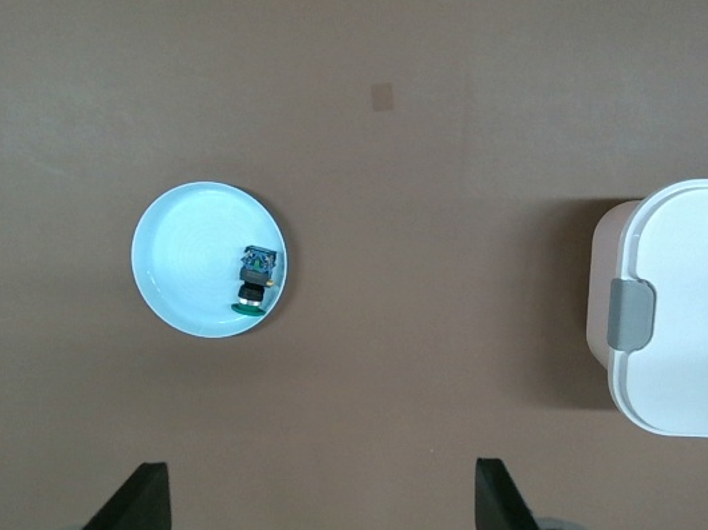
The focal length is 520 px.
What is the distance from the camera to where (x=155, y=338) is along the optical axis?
0.64m

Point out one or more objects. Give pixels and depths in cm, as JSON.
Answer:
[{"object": "box", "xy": [701, 349], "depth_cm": 45.3}, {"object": "blue switch", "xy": [251, 279], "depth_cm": 59.1}]

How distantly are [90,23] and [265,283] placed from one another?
354 mm

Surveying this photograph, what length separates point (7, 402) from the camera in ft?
2.17

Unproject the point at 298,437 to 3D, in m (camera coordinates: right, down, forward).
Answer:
(-0.070, 0.217, 0.648)

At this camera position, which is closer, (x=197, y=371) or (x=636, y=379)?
(x=636, y=379)

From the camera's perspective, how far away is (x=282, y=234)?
2.004 feet

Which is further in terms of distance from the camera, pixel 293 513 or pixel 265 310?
pixel 293 513

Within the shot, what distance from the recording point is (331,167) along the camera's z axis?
1.956ft

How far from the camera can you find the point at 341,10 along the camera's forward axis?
0.57m

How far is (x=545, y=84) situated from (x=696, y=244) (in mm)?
238

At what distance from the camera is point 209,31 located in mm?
581

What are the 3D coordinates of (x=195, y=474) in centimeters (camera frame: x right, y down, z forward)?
(-20.5, 27.2, 66.4)

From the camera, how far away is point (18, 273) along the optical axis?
63.5 cm

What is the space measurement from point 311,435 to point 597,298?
37.4 centimetres

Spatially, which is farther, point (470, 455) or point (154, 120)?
point (470, 455)

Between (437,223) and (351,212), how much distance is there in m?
0.10

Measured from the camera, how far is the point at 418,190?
0.59 meters
